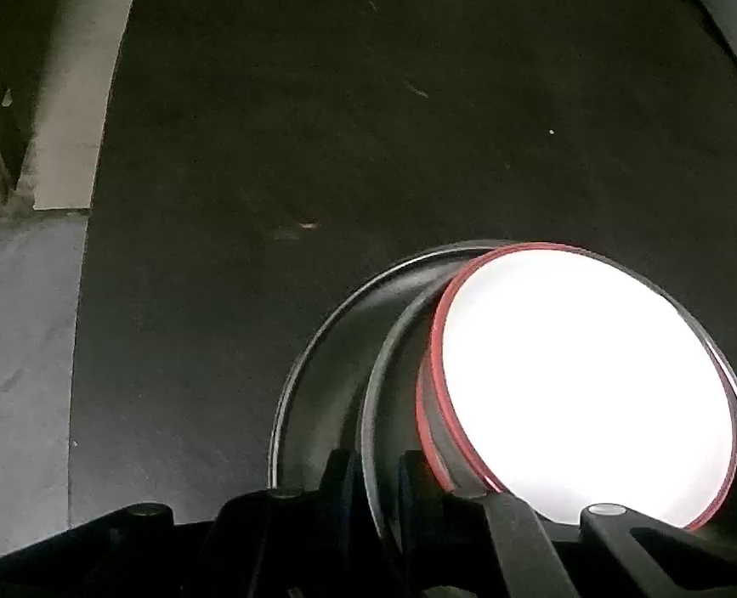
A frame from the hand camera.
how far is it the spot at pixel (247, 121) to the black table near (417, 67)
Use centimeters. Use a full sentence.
The Euclidean distance from the spot at pixel (247, 121) to the black table near (417, 67) measures 9.4 cm.
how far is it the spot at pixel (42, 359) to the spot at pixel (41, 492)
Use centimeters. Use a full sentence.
The Euclidean distance from the spot at pixel (42, 359) to the spot at pixel (41, 492) measures 22.1 cm.
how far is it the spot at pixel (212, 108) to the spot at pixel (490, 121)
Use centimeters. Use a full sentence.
The Euclidean distance from the spot at pixel (212, 108) to the spot at pixel (490, 121) measures 13.1 cm.
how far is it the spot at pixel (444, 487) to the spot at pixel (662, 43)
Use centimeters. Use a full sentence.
The Euclidean distance from the spot at pixel (444, 487) to the spot at pixel (662, 43) measures 38.1 cm.
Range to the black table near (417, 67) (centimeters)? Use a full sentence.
The distance between the lens and the black table near (417, 67) is 30.3 cm.
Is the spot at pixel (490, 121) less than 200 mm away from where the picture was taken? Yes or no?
no
